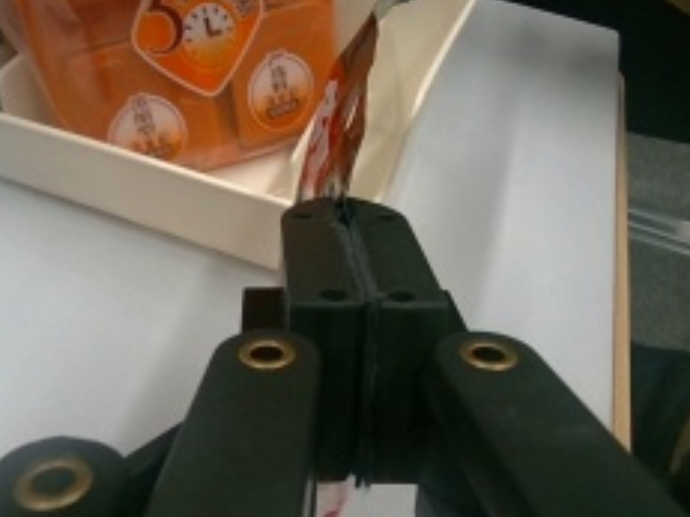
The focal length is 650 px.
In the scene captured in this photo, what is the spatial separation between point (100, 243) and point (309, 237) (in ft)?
0.656

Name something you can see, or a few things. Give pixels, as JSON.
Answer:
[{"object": "pouch", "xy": [342, 97]}]

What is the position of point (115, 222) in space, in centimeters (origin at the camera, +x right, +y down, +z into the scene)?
(-10.7, -1.7, 29.3)

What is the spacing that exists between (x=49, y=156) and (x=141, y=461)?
0.753 ft

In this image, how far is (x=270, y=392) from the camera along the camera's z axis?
0.072 m

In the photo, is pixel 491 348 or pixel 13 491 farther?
pixel 491 348

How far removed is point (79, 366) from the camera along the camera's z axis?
24.2 cm

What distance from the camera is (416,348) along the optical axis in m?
0.089

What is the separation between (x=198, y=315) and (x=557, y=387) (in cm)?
21.0

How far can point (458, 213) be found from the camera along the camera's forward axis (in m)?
0.332

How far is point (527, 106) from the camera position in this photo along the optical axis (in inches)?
15.90

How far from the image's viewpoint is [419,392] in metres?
0.088

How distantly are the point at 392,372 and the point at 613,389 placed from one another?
8.66 inches

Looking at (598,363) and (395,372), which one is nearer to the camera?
(395,372)

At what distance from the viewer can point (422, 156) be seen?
35.9cm

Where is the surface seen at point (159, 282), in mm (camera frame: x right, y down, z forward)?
(-80, 10, 274)

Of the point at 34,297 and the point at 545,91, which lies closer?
the point at 34,297

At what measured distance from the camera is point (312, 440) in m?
0.066
